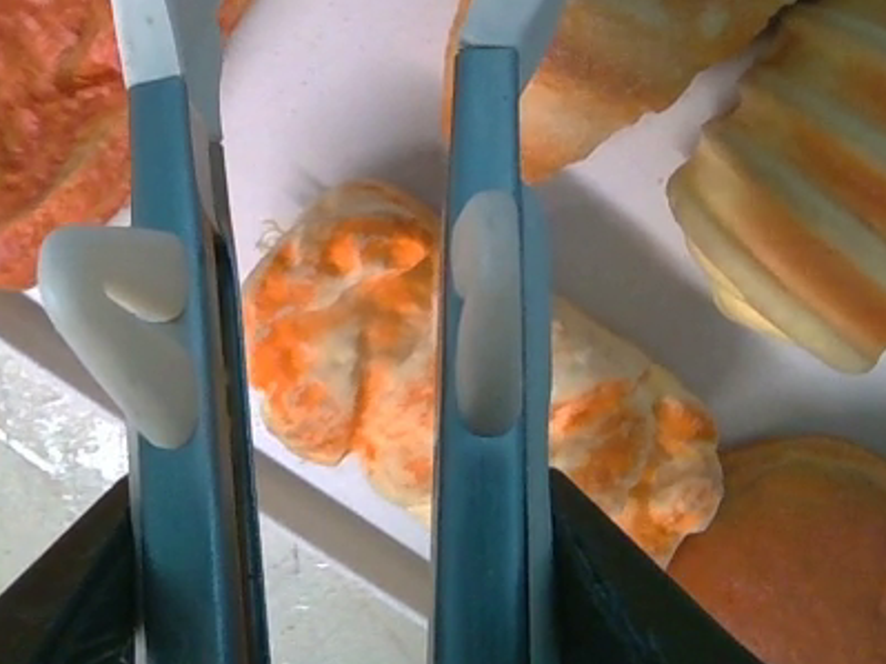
Operator: Is nudging the croissant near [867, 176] to the left in the camera frame the way to close the gap between it and the gripper?
a) no b) yes
Robot: b
Operator: Should a stitched panorama frame go on the right or left edge to reveal more space on the croissant's side of the gripper?
a) left b) right
Robot: b
